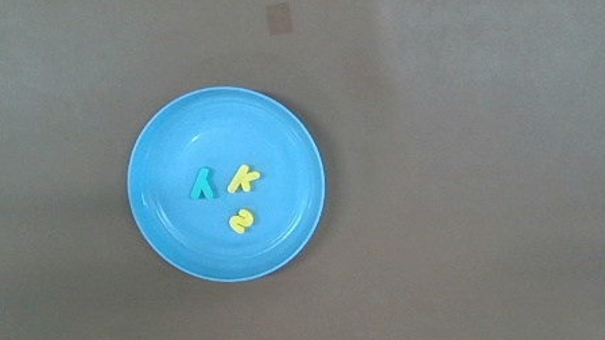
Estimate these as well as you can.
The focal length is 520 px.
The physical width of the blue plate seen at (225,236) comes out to 20 centimeters.
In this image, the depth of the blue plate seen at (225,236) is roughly 55 centimeters.
